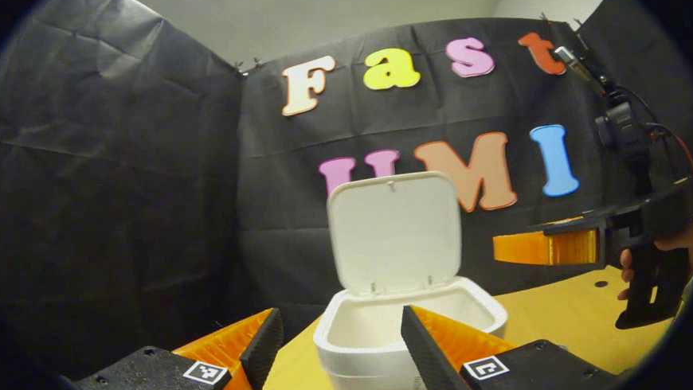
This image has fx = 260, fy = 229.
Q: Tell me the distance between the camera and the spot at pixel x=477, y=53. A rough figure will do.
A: 780mm
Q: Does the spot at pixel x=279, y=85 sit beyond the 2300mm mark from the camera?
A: No
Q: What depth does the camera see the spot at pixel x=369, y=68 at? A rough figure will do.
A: 925mm
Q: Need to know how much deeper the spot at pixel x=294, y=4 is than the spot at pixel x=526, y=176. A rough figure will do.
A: 723mm
